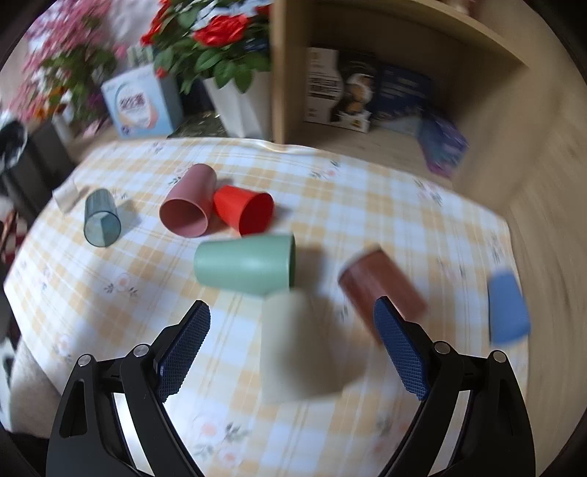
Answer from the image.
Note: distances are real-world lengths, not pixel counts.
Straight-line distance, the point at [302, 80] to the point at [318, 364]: 54 cm.
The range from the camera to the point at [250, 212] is 28 cm.
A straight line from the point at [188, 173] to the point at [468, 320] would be 46 cm long.
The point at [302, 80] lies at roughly 42 cm from the camera.
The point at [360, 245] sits 31 cm from the camera.
